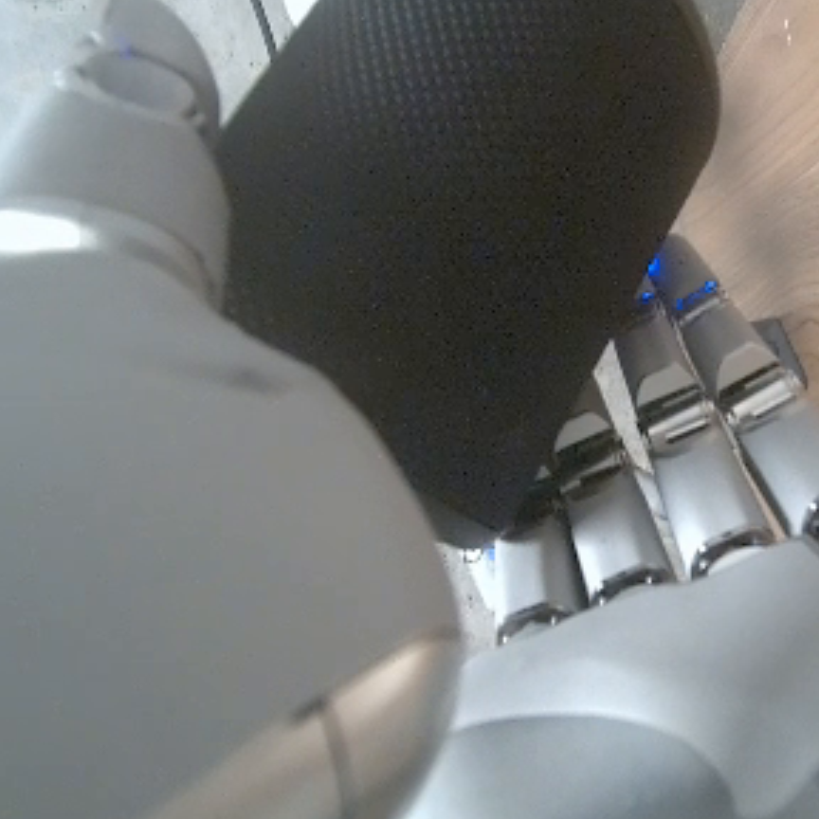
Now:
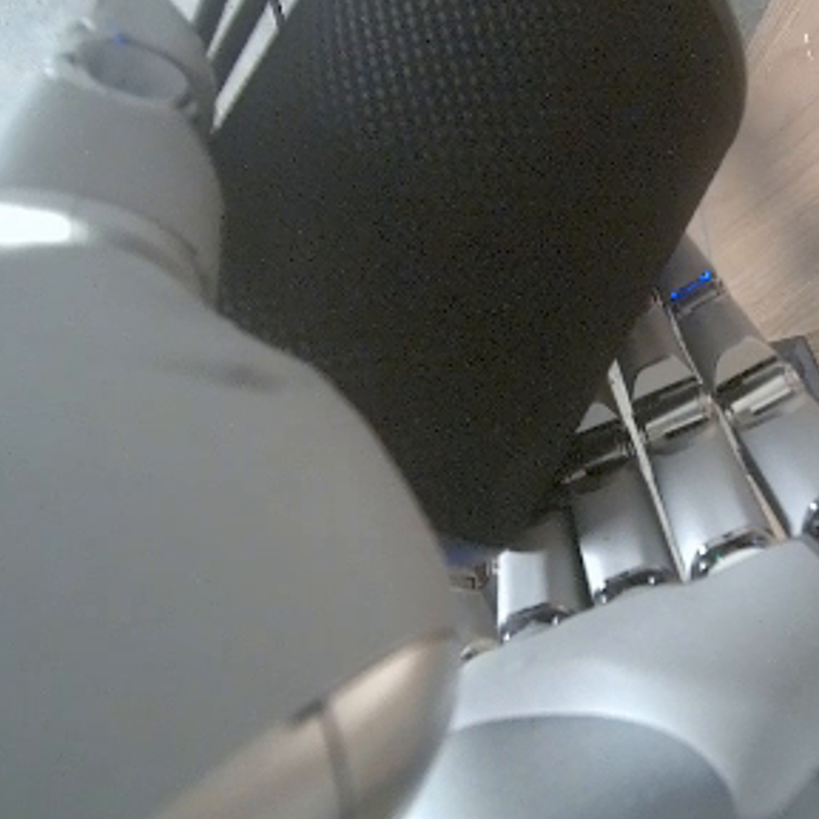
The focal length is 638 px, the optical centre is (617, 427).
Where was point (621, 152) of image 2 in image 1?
moved
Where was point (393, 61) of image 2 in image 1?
moved
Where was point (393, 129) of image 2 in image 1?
moved
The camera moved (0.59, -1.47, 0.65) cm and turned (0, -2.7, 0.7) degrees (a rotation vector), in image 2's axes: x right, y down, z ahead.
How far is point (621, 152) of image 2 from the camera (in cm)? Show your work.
Same point in image 1: it moved, so can't triangulate
Depth ≈ 8.6 cm
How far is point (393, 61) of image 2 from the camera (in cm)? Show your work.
Same point in image 1: it moved, so can't triangulate
Depth ≈ 7.8 cm
